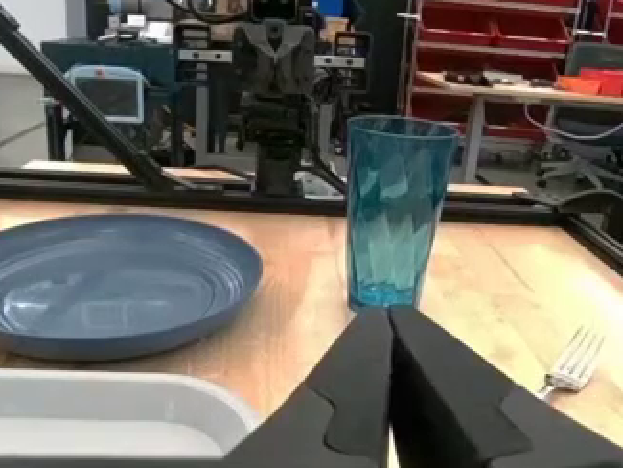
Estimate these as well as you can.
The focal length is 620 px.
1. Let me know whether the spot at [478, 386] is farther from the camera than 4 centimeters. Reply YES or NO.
YES.
